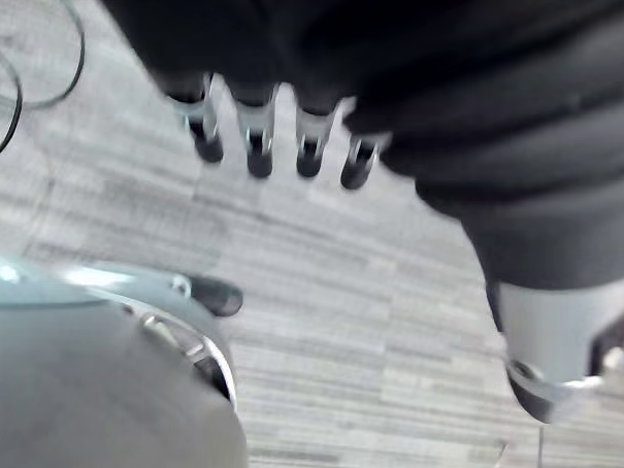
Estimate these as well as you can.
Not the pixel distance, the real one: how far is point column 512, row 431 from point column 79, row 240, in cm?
98.5 cm
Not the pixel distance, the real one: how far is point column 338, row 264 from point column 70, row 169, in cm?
49.5 cm
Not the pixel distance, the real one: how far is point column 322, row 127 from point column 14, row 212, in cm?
56.8 cm
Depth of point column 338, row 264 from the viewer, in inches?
25.5 in
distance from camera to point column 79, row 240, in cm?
50.7 cm
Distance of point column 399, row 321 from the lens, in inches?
26.4 in
